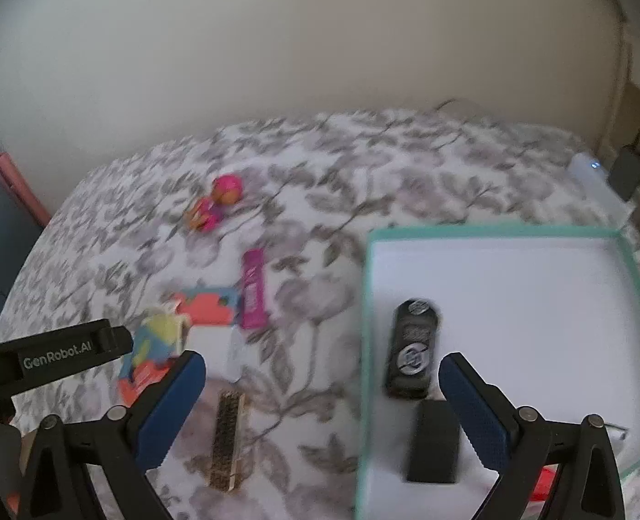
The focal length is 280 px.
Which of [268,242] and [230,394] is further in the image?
[268,242]

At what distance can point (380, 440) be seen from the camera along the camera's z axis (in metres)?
0.16

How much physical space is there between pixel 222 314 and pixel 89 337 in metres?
0.14

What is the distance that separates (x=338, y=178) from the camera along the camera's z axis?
32.5cm

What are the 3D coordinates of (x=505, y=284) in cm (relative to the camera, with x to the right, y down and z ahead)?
(16.0, 2.0, 20.5)

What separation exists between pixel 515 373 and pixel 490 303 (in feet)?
0.20

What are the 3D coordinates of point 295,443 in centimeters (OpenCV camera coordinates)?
(-1.8, 13.1, 17.1)

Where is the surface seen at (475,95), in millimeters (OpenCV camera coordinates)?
(268, -288, 376)

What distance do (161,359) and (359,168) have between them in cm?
28.7

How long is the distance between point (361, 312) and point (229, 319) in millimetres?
108

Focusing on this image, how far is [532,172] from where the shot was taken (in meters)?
0.28

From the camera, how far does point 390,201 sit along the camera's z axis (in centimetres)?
29.0

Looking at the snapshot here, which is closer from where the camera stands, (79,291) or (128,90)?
(79,291)

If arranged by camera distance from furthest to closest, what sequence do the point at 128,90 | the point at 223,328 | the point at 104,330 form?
the point at 128,90, the point at 223,328, the point at 104,330

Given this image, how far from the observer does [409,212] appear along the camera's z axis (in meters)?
0.28

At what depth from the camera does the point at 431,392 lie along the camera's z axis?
0.17 m

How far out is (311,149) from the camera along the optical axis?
0.38m

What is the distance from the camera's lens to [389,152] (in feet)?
1.12

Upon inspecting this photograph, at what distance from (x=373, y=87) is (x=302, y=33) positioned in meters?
0.16

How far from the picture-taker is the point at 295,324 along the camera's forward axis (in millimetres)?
229

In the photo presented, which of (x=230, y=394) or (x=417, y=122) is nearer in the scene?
(x=230, y=394)

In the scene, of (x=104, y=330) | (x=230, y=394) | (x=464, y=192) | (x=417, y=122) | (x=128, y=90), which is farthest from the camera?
(x=128, y=90)

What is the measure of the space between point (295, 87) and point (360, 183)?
27.8cm
